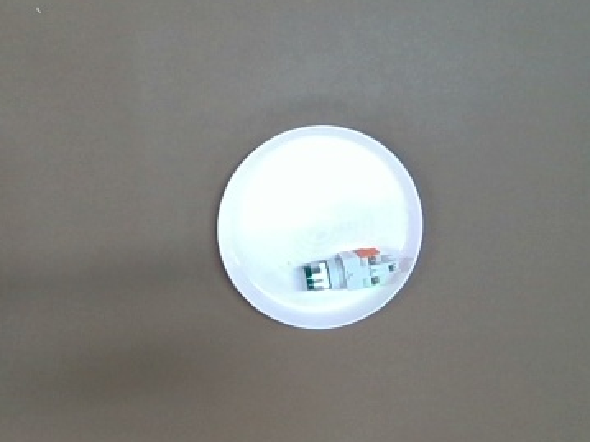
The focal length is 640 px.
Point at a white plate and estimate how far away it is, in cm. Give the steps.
Location: (321, 191)
Opposite edges: (217, 226), (421, 226)
Apparent size = 421 - 217 = 204 px
True size ≈ 18.5 cm
Distance from the camera = focal length * true size / apparent size = 640 * 18.5 / 204 = 58.0 cm
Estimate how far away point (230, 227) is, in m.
0.586
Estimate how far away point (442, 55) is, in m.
0.563
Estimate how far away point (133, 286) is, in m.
0.610
